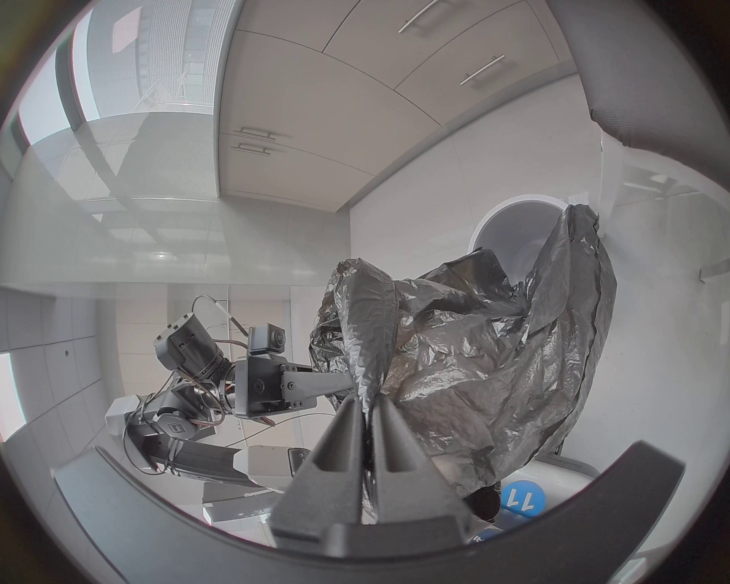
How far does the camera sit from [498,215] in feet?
1.017

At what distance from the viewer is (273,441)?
2.124 meters

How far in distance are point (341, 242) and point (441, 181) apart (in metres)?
0.688

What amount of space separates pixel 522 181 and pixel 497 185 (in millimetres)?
79

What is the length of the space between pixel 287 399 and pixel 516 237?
1.722ft

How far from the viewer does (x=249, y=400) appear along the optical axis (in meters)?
0.132

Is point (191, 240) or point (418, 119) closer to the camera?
point (418, 119)

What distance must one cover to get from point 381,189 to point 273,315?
197.0 centimetres

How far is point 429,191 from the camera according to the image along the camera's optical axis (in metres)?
0.717

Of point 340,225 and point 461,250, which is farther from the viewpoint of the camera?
point 340,225

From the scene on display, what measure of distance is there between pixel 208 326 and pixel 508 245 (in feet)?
9.131

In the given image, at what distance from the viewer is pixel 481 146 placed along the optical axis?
51.6cm

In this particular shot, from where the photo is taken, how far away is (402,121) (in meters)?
0.513

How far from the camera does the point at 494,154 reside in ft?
1.582

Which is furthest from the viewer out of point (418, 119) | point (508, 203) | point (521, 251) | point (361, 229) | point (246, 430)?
point (246, 430)

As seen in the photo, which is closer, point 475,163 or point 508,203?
point 508,203

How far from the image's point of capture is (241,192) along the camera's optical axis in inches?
32.29

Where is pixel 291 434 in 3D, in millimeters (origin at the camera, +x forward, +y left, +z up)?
(2274, 1006, -1955)

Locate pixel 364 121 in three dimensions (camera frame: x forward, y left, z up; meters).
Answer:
(0.518, -0.004, 0.560)

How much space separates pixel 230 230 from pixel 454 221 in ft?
3.241

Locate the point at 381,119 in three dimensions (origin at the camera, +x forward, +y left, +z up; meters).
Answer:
(0.510, -0.057, 0.563)

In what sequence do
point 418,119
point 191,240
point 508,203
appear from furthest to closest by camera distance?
point 191,240 > point 418,119 > point 508,203

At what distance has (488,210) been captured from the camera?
526 mm
